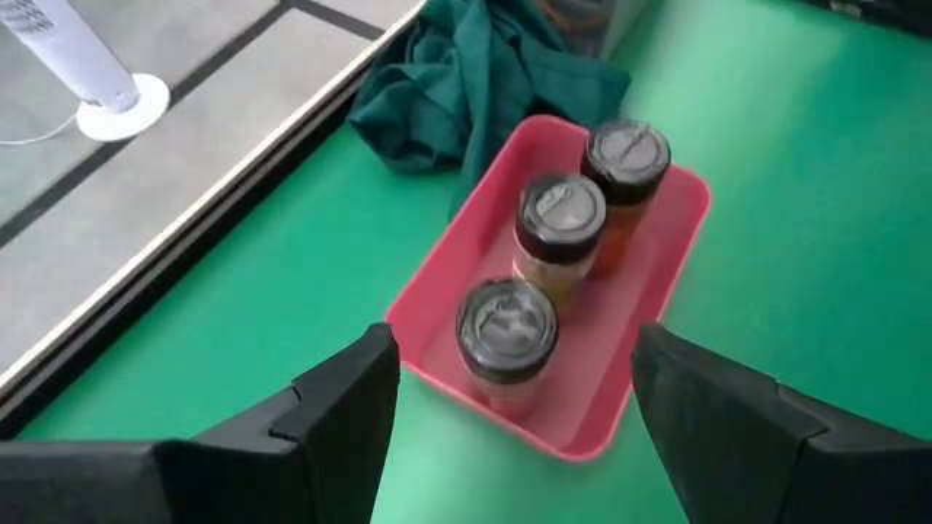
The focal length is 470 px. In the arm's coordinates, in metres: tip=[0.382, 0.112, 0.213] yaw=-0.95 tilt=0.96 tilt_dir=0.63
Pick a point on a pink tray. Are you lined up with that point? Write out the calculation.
Pink tray: pixel (571, 424)
Going straight down, the gripper lands at: (495, 494)
Gap right in the picture ≈ 0.047 m
Gap up in the picture ≈ 0.038 m
Picture right, in the arm's axes = (cos(yaw), sin(yaw)) = (cos(-0.95), sin(-0.95)) = (0.582, -0.813)
Picture up, in the arm's axes = (-sin(yaw), cos(yaw)) = (0.813, 0.582)
Move = gap right × picture right + gap up × picture up = 0.047 × (0.582, -0.813) + 0.038 × (0.813, 0.582) = (0.058, -0.016) m
New position = tip + move = (0.382, 0.112) + (0.058, -0.016) = (0.440, 0.096) m
Distance to move = √(0.058² + (-0.016)²) = 0.060 m
Lined up (within 0.02 m)? 0.060 ≥ 0.02, so no
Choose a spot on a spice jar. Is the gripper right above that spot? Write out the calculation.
Spice jar: pixel (561, 204)
Going straight down, the gripper lands at: (495, 494)
Gap right in the picture ≈ 0.033 m
Gap up in the picture ≈ 0.109 m
Picture right, in the arm's axes = (cos(yaw), sin(yaw)) = (cos(-0.95), sin(-0.95)) = (0.582, -0.813)
Picture up, in the arm's axes = (-sin(yaw), cos(yaw)) = (0.813, 0.582)
Move = gap right × picture right + gap up × picture up = 0.033 × (0.582, -0.813) + 0.109 × (0.813, 0.582) = (0.108, 0.037) m
New position = tip + move = (0.382, 0.112) + (0.108, 0.037) = (0.490, 0.149) m
Distance to move = √(0.108² + 0.037²) = 0.114 m
Lined up (within 0.02 m)? 0.114 ≥ 0.02, so no
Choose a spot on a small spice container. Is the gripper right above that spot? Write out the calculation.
Small spice container: pixel (506, 318)
Going straight down, the gripper lands at: (495, 494)
Gap right in the picture ≈ 0.004 m
Gap up in the picture ≈ 0.051 m
Picture right, in the arm's axes = (cos(yaw), sin(yaw)) = (cos(-0.95), sin(-0.95)) = (0.582, -0.813)
Picture up, in the arm's axes = (-sin(yaw), cos(yaw)) = (0.813, 0.582)
Move = gap right × picture right + gap up × picture up = 0.004 × (0.582, -0.813) + 0.051 × (0.813, 0.582) = (0.044, 0.026) m
New position = tip + move = (0.382, 0.112) + (0.044, 0.026) = (0.426, 0.138) m
Distance to move = √(0.044² + 0.026²) = 0.051 m
Lined up (within 0.02 m)? 0.051 ≥ 0.02, so no
